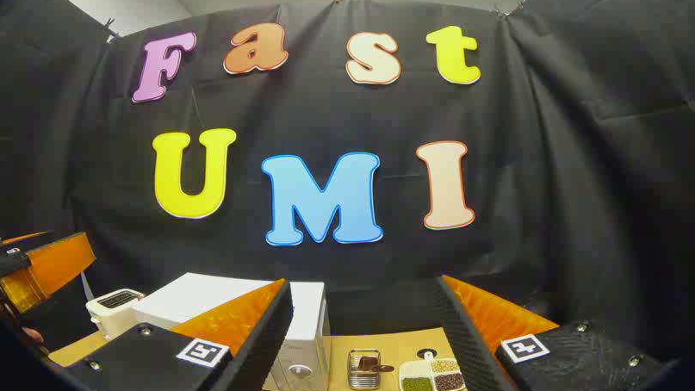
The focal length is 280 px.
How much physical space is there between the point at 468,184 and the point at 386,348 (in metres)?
0.63

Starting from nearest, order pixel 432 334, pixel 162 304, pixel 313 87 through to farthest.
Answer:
1. pixel 162 304
2. pixel 432 334
3. pixel 313 87

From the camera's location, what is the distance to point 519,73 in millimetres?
796

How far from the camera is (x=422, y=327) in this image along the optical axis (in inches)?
31.69

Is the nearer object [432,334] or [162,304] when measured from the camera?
[162,304]

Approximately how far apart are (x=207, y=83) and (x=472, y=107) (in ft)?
3.00

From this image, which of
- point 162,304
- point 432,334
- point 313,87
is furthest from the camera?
point 313,87

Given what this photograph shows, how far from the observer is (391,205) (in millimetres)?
838

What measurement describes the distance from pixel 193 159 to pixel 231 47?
462 millimetres

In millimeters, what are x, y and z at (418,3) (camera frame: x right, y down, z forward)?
(286, -873, 838)

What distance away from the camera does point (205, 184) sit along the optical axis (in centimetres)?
76.4

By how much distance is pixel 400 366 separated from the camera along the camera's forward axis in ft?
1.84

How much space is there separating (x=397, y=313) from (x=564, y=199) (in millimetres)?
671

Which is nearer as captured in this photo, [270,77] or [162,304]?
[162,304]

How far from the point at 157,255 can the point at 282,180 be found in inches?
21.12

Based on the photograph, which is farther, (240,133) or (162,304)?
(240,133)

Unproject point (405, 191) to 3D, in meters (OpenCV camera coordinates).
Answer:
(0.178, -0.012, 0.840)

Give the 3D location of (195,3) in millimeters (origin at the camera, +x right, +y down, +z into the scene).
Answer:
(-1334, -1776, 1525)

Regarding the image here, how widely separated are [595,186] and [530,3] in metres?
0.86

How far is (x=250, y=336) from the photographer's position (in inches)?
3.62

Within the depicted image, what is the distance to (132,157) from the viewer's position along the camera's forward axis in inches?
28.63

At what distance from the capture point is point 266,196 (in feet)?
2.66

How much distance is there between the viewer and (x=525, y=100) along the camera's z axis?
0.79 meters
